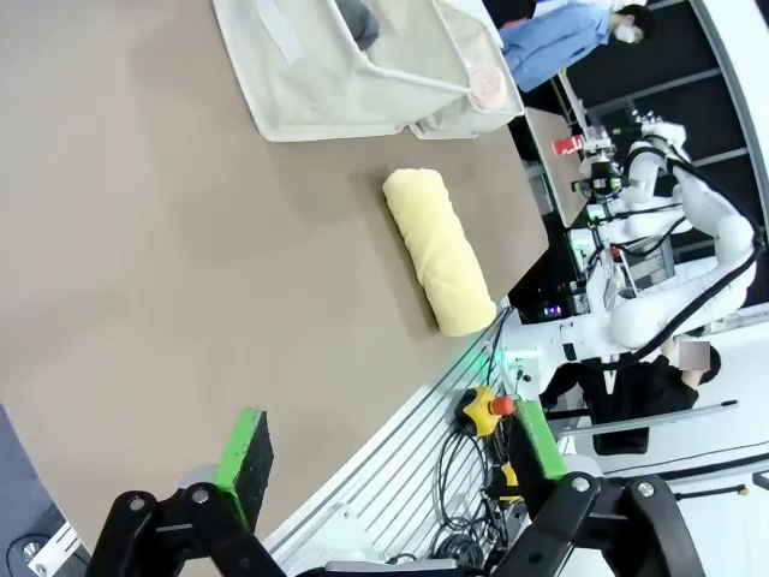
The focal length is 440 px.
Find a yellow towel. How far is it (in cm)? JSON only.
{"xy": [439, 250], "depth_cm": 52.4}
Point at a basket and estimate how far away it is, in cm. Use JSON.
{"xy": [349, 72], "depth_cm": 34.5}
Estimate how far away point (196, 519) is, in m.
0.085
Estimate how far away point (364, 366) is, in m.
0.455
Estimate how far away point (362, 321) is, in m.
0.467
